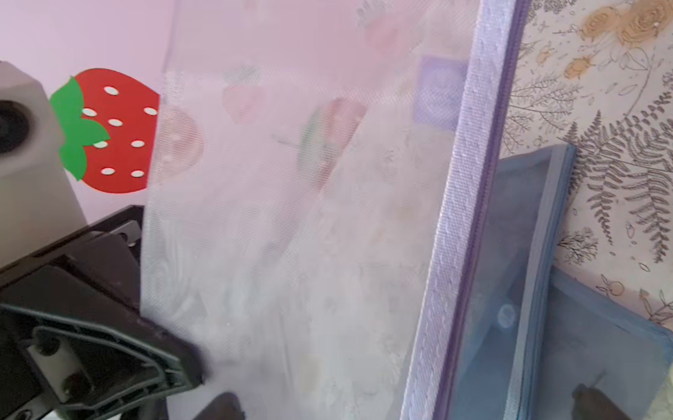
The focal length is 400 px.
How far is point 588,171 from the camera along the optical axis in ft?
0.84

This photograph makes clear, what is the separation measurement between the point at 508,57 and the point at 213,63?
94 mm

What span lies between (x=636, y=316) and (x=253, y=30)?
223 mm

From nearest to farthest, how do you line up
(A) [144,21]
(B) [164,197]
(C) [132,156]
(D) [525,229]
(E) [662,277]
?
1. (B) [164,197]
2. (E) [662,277]
3. (D) [525,229]
4. (A) [144,21]
5. (C) [132,156]

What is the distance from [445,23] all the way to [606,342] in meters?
0.20

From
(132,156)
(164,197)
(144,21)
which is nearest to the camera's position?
(164,197)

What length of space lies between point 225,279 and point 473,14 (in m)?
0.11

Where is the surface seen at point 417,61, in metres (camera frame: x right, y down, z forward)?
(0.022, -0.038, 0.105)

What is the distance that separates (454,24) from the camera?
0.10 m

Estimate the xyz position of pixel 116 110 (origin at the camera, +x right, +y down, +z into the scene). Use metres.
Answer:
(-0.299, -0.132, 0.623)

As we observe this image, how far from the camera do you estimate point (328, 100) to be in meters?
0.12

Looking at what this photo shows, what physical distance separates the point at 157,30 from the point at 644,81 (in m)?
0.59

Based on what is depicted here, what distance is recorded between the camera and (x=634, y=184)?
0.22 metres

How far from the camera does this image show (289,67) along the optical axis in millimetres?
127

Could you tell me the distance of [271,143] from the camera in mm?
132

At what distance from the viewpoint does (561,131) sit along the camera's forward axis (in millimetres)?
288

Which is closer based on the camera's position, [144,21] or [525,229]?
[525,229]

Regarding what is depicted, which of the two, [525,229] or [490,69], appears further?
[525,229]

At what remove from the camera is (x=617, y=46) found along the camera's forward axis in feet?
0.88

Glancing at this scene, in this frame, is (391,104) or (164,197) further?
(164,197)

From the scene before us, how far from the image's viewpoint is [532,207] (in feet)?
0.93

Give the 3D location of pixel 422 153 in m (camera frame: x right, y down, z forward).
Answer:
(0.024, -0.014, 0.106)

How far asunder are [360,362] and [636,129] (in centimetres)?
24.0
